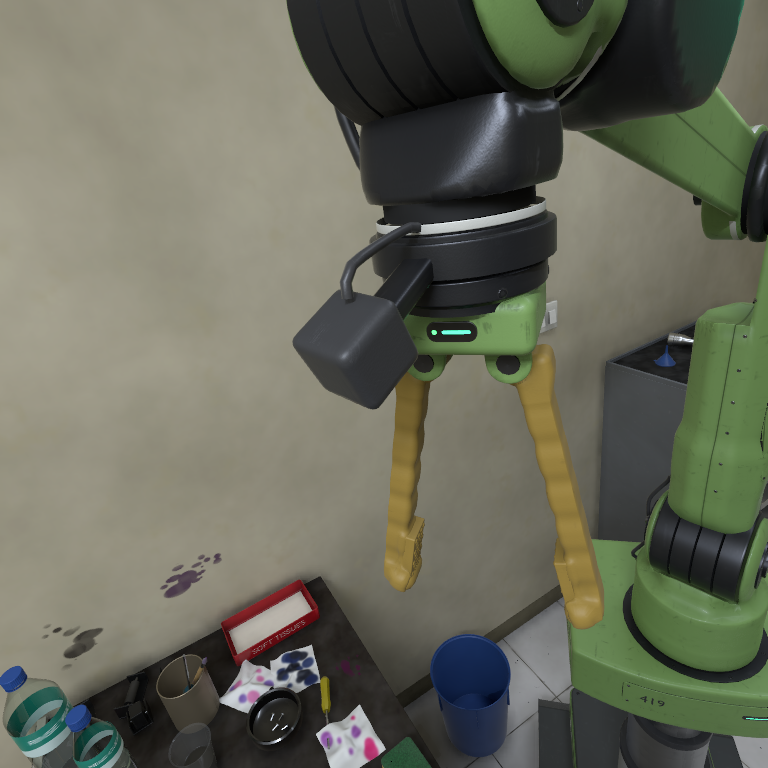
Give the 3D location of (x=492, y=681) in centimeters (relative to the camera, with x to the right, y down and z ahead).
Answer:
(35.7, 97.9, 160.8)

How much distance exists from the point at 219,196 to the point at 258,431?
1.620 ft

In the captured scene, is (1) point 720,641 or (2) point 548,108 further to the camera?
(1) point 720,641

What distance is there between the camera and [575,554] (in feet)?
0.74

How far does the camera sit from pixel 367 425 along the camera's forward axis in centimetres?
124.2

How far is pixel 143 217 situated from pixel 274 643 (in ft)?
3.12

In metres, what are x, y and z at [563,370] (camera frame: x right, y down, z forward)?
(0.572, -0.043, 1.558)

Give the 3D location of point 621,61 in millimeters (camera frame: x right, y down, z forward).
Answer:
(87, -118, 179)

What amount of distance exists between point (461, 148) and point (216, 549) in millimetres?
1162

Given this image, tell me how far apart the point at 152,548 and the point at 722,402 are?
1076 millimetres

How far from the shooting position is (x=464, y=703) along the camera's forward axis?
1647 mm

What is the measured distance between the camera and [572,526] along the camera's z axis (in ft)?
0.72

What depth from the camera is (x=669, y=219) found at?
1.60m

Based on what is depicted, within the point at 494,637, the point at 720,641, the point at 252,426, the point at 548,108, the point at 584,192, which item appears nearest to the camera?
the point at 548,108

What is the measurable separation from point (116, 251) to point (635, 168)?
140.9cm

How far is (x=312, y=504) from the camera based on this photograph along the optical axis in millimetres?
1231

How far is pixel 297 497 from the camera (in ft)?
3.94

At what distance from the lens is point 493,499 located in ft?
5.17

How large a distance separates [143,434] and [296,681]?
0.61 m

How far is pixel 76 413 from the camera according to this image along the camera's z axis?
0.91 metres

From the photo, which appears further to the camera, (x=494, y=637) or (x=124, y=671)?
(x=494, y=637)

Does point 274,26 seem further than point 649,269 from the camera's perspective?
No

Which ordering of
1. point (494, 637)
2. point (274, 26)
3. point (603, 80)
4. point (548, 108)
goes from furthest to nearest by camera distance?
point (494, 637) → point (274, 26) → point (603, 80) → point (548, 108)
